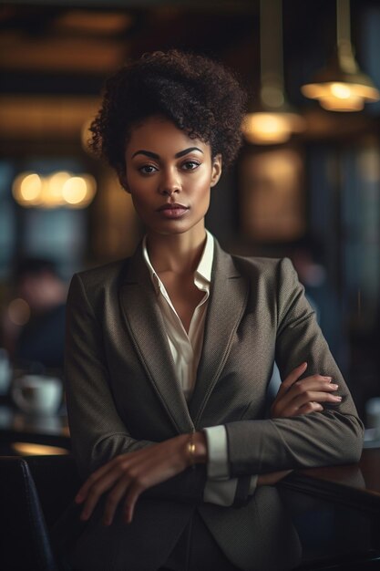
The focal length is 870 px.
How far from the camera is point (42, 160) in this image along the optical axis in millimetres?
9586

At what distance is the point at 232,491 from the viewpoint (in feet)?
4.88

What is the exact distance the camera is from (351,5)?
5922mm

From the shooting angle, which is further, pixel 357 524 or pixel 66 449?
pixel 357 524

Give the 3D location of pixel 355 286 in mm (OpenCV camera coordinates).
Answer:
(1263, 10, 6609)

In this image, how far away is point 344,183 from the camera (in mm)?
6641

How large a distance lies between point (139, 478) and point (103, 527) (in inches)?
7.4

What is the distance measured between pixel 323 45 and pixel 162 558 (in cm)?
575

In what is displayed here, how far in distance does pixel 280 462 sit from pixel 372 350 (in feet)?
16.5

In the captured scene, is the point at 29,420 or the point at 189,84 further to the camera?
the point at 29,420

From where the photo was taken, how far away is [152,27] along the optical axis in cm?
763

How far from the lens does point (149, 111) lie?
5.13 feet

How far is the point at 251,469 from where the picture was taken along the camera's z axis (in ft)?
4.72

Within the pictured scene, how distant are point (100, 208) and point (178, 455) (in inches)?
336

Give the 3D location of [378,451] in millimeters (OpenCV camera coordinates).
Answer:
(405, 355, 1864)

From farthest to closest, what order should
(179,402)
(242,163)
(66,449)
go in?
(242,163)
(66,449)
(179,402)

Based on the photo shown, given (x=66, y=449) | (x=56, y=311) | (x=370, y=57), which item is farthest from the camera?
(x=370, y=57)

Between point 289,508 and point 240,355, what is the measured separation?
33 centimetres

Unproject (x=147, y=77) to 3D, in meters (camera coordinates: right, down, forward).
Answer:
(-0.08, -0.38, 1.57)

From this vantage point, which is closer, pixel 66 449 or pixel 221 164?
pixel 221 164

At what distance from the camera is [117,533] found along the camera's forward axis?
1.53m

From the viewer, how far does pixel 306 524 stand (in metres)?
3.74

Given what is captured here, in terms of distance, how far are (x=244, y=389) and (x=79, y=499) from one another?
13.4 inches
